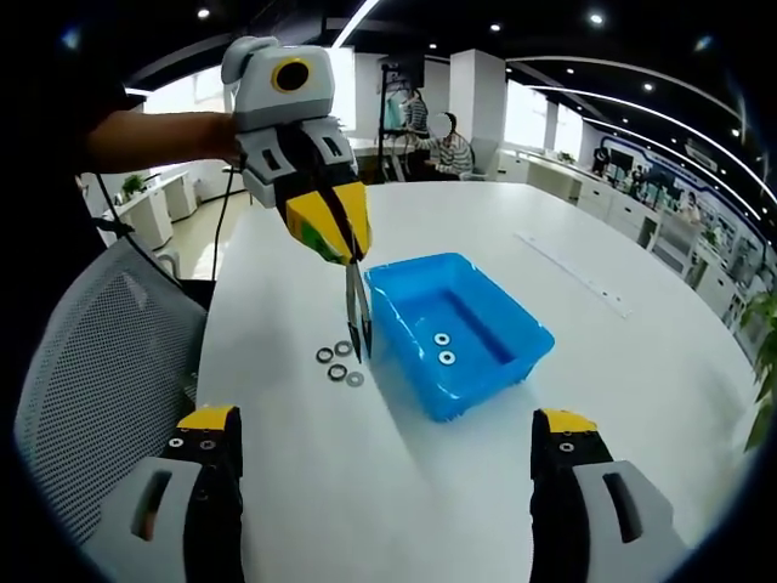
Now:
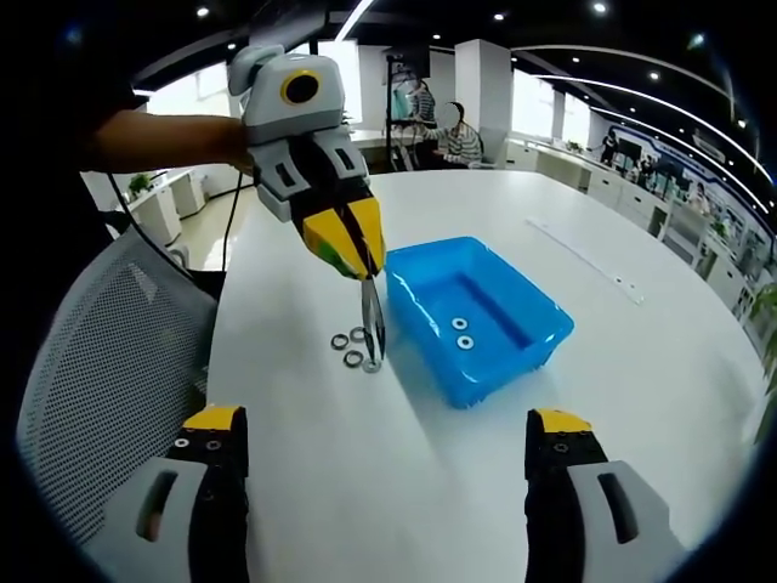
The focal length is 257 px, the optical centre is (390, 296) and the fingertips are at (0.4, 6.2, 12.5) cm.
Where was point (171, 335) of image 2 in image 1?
[162, 344]
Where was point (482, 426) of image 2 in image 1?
[463, 440]
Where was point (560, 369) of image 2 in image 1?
[541, 384]
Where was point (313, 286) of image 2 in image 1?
[300, 299]
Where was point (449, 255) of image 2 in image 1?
[434, 271]
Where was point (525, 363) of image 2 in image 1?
[505, 378]
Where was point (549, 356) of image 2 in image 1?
[529, 371]
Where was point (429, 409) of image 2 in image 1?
[410, 423]
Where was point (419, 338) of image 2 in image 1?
[401, 353]
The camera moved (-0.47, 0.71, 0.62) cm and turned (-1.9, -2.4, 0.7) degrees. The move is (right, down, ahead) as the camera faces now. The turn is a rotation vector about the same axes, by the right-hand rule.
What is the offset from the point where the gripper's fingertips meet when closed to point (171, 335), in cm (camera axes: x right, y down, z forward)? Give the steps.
Same point in image 1: (162, 344)
Lens distortion: too large to triangulate
Depth by eye ≈ 20.2 cm
Right of the camera ≈ -23.8 cm
Down from the camera ≈ 4.2 cm
From the fingertips = (right, down, depth) - fingertips = (-23.8, 4.2, 20.2) - (0.4, 6.2, 12.5) = (-24.2, -2.0, 7.7) cm
If I closed now, would that point be between the fingertips? no
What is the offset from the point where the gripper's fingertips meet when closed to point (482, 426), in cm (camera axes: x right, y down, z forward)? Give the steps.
Same point in image 1: (463, 440)
Lens distortion: too large to triangulate
Depth by eye ≈ 17.2 cm
Right of the camera ≈ 7.1 cm
Down from the camera ≈ 10.1 cm
From the fingertips = (right, down, depth) - fingertips = (7.1, 10.1, 17.2) - (0.4, 6.2, 12.5) = (6.7, 3.9, 4.7) cm
If I closed now, would that point be between the fingertips? no
